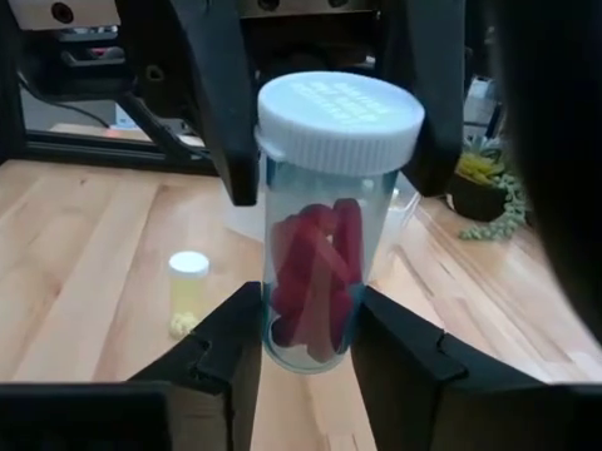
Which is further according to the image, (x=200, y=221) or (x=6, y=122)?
(x=6, y=122)

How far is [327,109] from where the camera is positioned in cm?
7.1

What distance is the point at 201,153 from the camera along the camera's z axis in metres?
0.561

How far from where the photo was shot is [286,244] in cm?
8.2

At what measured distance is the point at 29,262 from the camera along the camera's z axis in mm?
331

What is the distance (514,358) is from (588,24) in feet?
1.185

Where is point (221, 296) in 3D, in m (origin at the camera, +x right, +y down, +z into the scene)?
(-0.068, 0.060, 0.341)

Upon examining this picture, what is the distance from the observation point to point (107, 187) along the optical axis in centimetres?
48.3

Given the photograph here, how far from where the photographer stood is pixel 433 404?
64 millimetres

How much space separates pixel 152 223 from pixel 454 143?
1.285 feet

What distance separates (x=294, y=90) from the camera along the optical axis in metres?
0.076

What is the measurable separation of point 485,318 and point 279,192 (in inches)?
14.34

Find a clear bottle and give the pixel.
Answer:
(332, 226)

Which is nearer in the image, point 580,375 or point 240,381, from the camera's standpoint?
point 240,381

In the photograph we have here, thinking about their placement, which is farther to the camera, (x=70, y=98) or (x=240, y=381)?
(x=70, y=98)

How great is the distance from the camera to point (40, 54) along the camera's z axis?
0.132 metres

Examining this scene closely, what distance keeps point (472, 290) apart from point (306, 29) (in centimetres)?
36.4

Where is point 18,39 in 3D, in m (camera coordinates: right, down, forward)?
(-0.092, -0.061, 0.126)
